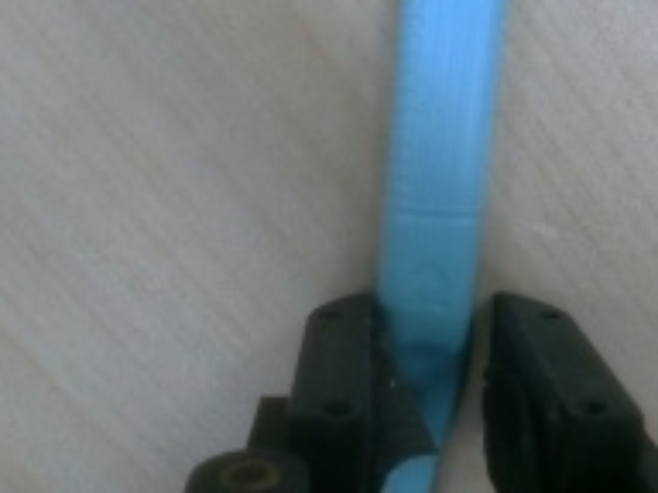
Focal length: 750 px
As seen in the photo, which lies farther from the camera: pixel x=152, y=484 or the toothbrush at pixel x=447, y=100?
I'd go with pixel x=152, y=484.

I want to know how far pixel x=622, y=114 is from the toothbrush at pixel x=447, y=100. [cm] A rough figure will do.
Estimated: 3 centimetres.

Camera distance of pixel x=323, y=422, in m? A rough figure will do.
About 0.07 metres.

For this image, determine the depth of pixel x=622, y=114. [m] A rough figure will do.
Looks like 0.10 metres.

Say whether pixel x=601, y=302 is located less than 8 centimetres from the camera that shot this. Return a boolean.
false

